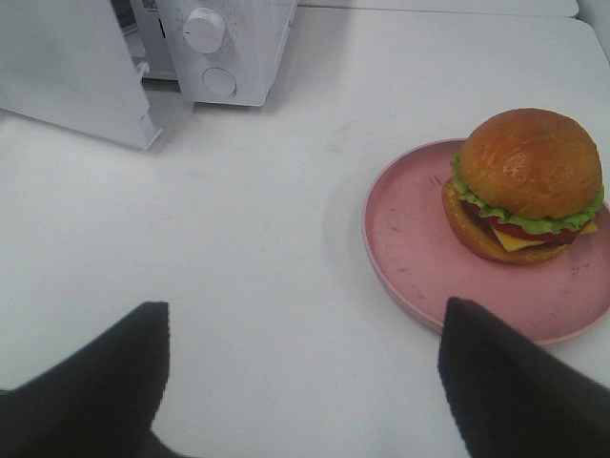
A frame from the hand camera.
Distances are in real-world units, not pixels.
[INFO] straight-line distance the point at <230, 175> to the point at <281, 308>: 158 millimetres
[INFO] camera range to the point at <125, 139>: 491 millimetres
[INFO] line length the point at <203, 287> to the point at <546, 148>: 284 millimetres
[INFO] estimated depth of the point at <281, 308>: 388 millimetres
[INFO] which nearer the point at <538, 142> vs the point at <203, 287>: the point at <538, 142>
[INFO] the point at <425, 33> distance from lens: 619 millimetres
